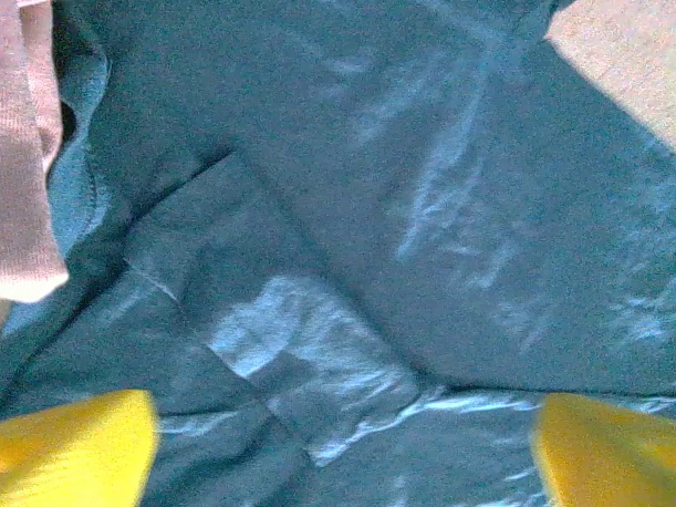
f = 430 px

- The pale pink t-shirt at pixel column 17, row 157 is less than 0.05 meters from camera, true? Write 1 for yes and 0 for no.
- 0
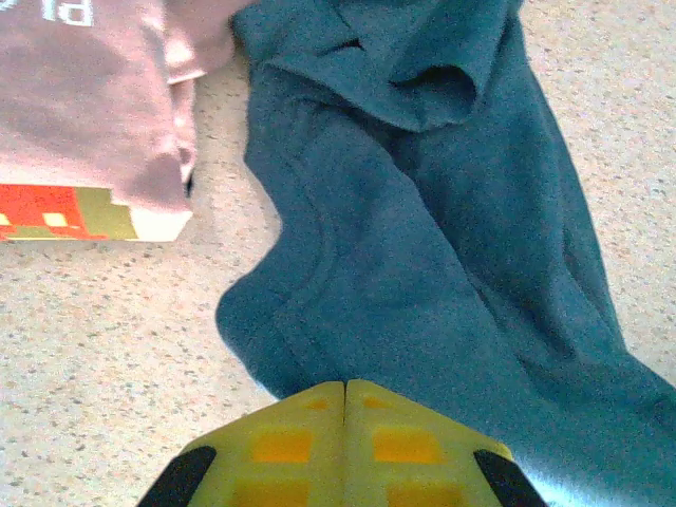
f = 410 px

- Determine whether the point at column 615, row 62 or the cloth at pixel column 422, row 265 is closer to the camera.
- the cloth at pixel column 422, row 265
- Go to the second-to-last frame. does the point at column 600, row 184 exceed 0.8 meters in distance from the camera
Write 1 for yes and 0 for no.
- 0
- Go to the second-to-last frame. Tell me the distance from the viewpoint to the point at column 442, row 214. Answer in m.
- around 0.265 meters
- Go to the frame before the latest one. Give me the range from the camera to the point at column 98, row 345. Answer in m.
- around 0.191 meters
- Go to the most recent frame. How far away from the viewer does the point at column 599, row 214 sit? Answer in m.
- around 0.302 meters
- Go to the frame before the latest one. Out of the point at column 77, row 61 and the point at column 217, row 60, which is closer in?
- the point at column 77, row 61
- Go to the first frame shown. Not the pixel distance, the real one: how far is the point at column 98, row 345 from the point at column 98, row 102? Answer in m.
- around 0.105 meters
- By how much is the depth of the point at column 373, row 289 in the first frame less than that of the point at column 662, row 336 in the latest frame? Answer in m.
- 0.048 meters
